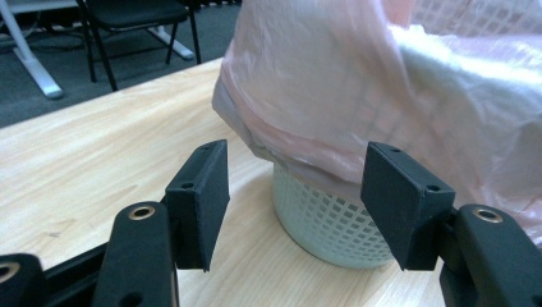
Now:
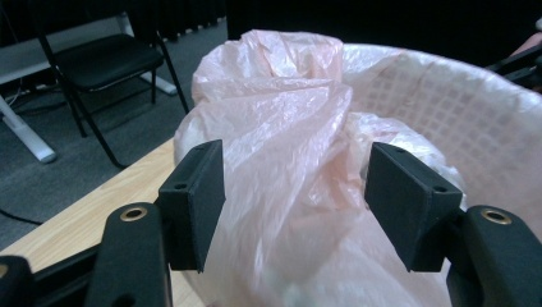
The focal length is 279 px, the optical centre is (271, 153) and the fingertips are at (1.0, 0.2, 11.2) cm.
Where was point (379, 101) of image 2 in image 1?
[424, 23]
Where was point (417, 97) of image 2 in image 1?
[463, 19]
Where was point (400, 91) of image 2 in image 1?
[448, 12]
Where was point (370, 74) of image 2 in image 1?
out of view
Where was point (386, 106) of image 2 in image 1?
[430, 29]
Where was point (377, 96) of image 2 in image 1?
[424, 17]
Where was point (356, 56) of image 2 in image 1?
out of view
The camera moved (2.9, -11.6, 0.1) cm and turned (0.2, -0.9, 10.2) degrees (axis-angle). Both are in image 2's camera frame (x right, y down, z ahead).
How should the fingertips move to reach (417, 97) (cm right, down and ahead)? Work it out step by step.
Same point in image 1: (463, 19)
Lens distortion: small
Without the rotation = (463, 19) rotated by (-0.2, 0.9, -10.2) degrees = (442, -14)
Parallax in y = -14 − 97 = -111 px
Pixels from centre = -14 − 153 = -167 px
Depth = (focal length × move down − pixels from centre × move ahead) ÷ parallax = (279 × (-11.6) − (-167) × 0.1) ÷ (-111) = (-3236.4 − (-16.7)) ÷ (-111) = -3219.7 ÷ (-111) = 29.0 cm
Right of the camera = (x − centre x) × depth ÷ focal length = (417 − 271) × 29.0 ÷ 279 = 15.2 cm
Down from the camera = (y − centre y) × depth ÷ focal length = (97 − 153) × 29.0 ÷ 279 = -5.8 cm
From the fingertips = (right, down, depth) − fingertips = (15.2, -5.8, 29.0) − (1.0, 0.2, 11.2) = (14.2, -6.0, 17.8) cm
Between the fingers? no
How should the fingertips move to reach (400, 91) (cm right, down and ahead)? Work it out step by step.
Same point in image 1: (448, 12)
Lens distortion: small
Without the rotation = (448, 12) rotated by (-0.2, 0.9, -10.2) degrees = (426, -18)
Parallax in y = -18 − 91 = -109 px
Pixels from centre = -18 − 153 = -171 px
Depth = (focal length × move down − pixels from centre × move ahead) ÷ parallax = (279 × (-11.6) − (-171) × 0.1) ÷ (-109) = (-3236.4 − (-17.1)) ÷ (-109) = -3219.3 ÷ (-109) = 29.5 cm
Right of the camera ≈ 13.8 cm
Down from the camera ≈ -6.7 cm
From the fingertips = (right, down, depth) − fingertips = (13.8, -6.7, 29.5) − (1.0, 0.2, 11.2) = (12.8, -6.9, 18.3) cm
Between the fingers? no
